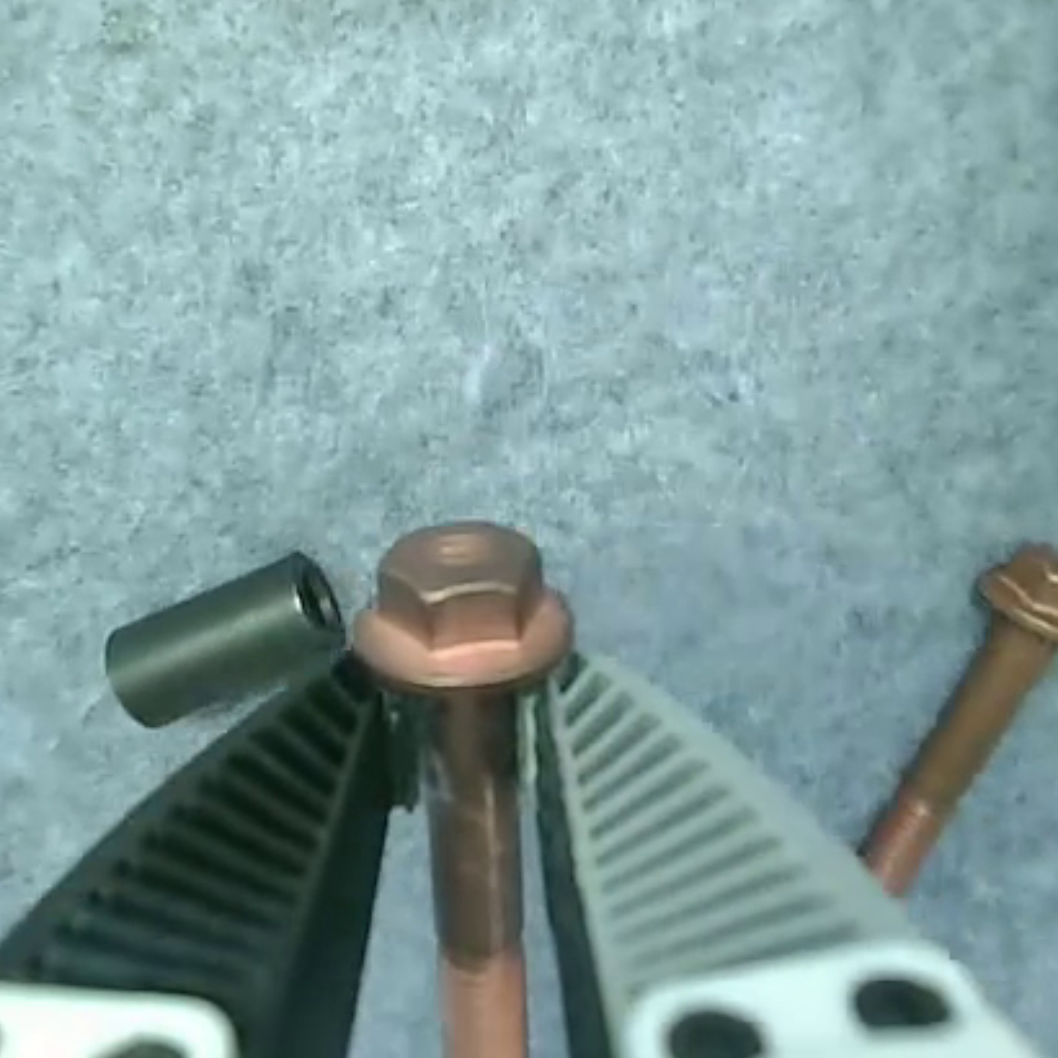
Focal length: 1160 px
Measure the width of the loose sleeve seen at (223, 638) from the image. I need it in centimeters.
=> 1.8 centimeters
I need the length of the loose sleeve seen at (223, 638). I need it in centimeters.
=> 3.7 centimeters
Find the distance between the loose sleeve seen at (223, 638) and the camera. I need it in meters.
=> 0.180 meters
